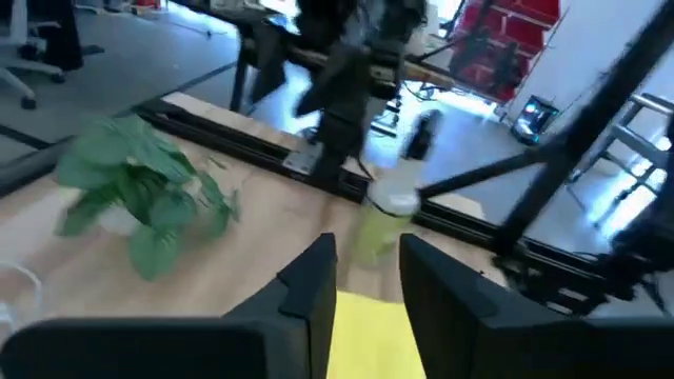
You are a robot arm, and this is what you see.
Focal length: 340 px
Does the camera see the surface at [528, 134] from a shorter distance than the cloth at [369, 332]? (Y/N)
N
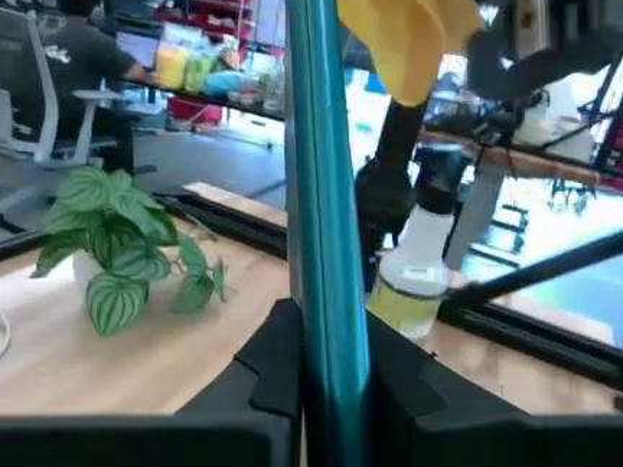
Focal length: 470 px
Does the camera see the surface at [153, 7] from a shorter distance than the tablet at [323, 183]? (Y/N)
N
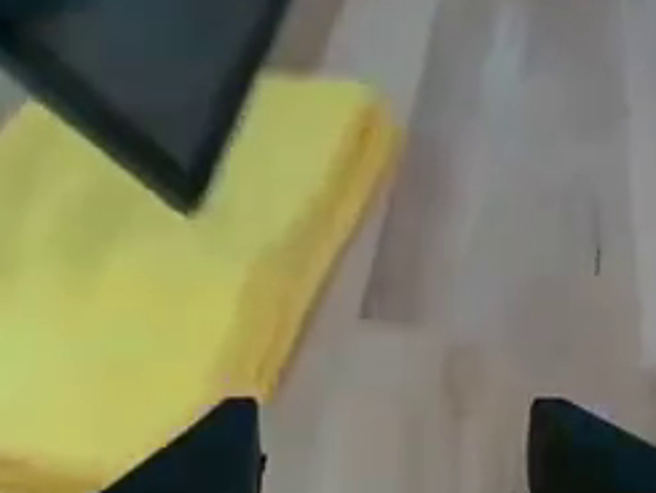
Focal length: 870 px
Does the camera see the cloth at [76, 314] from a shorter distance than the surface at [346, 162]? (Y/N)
Y
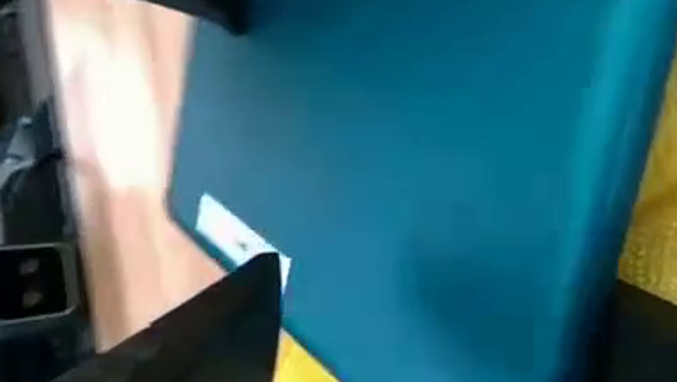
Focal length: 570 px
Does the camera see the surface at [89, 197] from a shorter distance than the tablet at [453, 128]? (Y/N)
N
